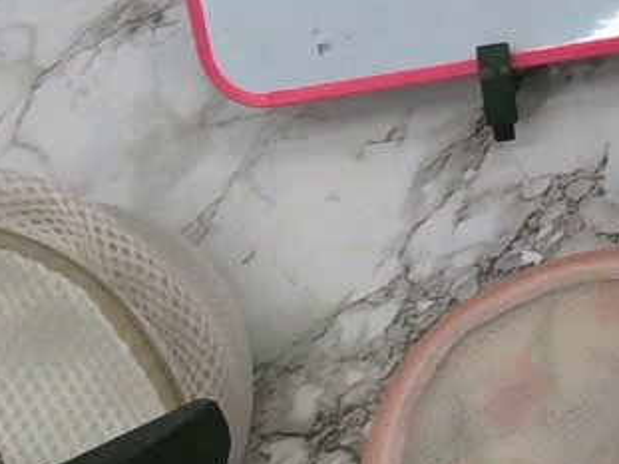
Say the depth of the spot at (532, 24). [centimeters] 33.7 cm
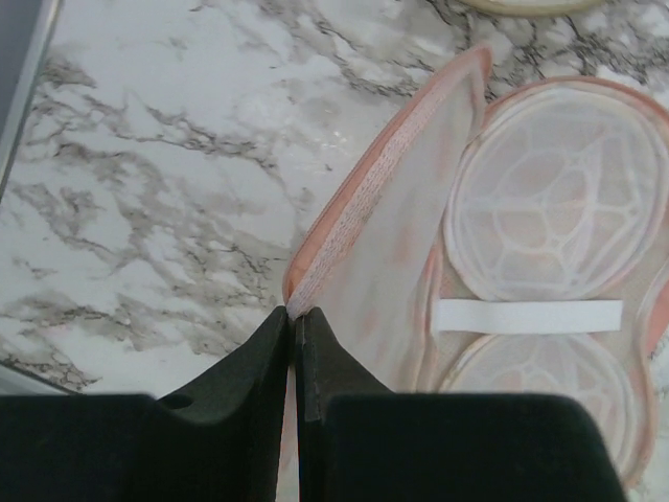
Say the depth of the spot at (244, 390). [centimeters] 7.7 cm
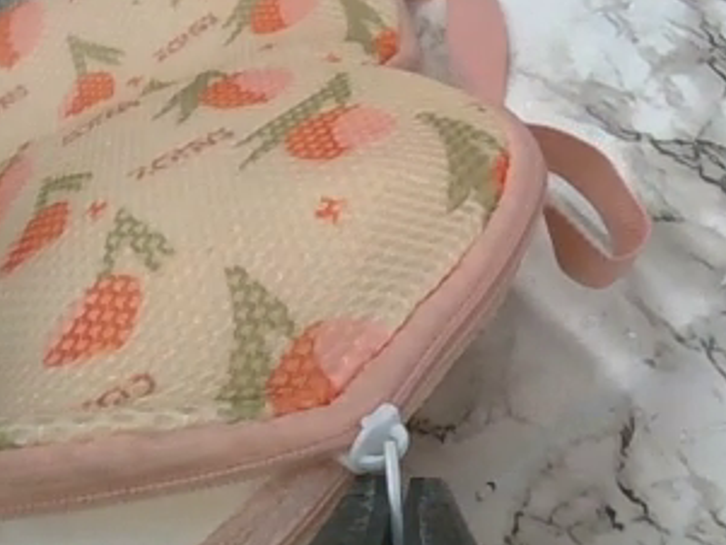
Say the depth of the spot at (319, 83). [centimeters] 21.0 cm
